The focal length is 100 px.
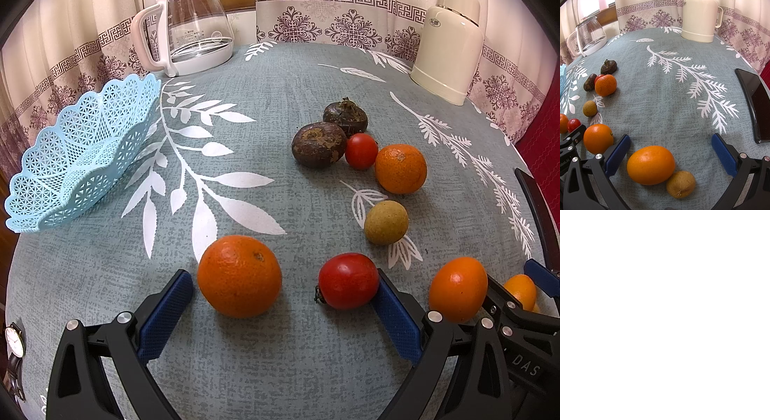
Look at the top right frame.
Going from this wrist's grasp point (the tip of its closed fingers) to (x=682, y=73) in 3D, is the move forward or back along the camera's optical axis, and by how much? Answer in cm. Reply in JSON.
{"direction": "forward", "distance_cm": 4.1}

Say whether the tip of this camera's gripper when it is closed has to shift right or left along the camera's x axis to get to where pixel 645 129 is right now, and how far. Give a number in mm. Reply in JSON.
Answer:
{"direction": "left", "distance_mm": 33}

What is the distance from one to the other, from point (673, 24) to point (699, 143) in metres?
0.57

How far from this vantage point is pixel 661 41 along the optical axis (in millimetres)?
266

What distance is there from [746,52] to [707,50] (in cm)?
55.0

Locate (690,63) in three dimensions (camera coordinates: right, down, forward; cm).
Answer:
(5.3, -8.9, 19.1)

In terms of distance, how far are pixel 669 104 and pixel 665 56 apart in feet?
0.43

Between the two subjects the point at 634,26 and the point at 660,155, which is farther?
the point at 634,26

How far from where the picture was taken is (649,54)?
0.22m

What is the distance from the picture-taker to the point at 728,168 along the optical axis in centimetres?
5.8

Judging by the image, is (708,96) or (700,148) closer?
(700,148)

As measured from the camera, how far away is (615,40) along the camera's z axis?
1.149 feet

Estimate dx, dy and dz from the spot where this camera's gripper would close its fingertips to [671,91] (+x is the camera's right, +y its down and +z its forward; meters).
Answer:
(0.001, -0.058, 0.018)

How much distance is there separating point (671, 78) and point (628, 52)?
16.9 cm

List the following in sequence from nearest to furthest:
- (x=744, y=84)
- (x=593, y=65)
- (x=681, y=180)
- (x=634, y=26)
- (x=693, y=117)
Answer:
(x=681, y=180) → (x=693, y=117) → (x=744, y=84) → (x=593, y=65) → (x=634, y=26)

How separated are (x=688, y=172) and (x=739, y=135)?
8.6cm

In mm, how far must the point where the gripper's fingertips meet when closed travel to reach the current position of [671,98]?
48

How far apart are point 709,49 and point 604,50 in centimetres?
37.5

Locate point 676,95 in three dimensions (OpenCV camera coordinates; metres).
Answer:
(0.016, -0.013, 0.142)

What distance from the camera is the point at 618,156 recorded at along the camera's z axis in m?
0.08

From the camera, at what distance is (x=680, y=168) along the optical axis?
8.9 cm

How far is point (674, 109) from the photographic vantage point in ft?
0.42

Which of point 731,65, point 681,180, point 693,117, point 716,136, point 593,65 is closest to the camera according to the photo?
point 681,180

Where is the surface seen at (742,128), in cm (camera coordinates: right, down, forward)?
(10.8, 3.2, 10.5)

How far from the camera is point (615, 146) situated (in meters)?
0.08

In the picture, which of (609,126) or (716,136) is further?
(609,126)

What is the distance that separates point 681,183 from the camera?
6.4 cm
